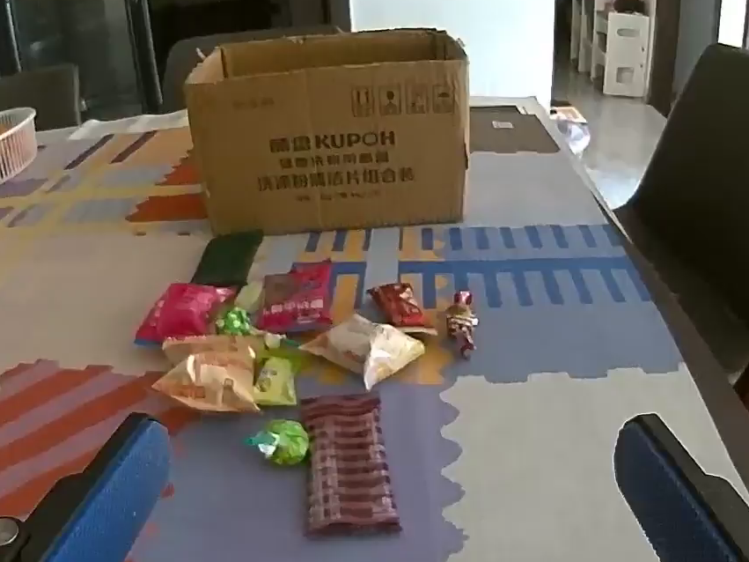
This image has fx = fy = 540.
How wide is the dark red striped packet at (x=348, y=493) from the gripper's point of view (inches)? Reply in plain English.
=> Around 1.6 inches across.
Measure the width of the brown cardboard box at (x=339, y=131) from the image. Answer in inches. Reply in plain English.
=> Looks like 9.0 inches.
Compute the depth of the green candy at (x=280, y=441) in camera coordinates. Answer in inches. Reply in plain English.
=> Around 10.4 inches.
